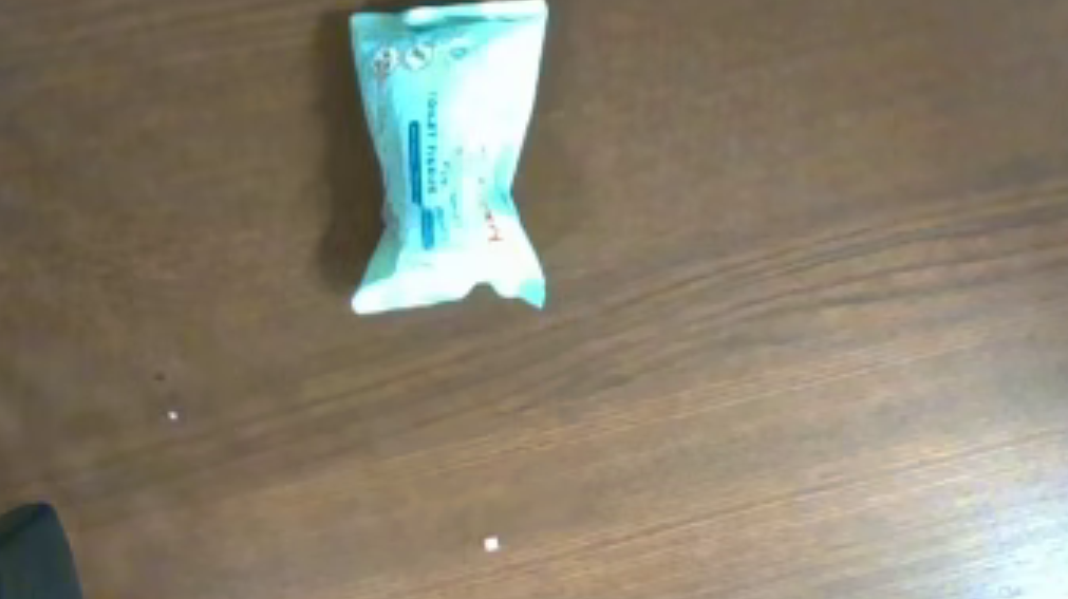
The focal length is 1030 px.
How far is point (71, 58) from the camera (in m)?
0.424
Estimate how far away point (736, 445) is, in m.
0.429
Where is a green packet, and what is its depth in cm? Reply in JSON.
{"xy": [445, 58], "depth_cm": 39.5}
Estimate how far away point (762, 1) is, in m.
0.445
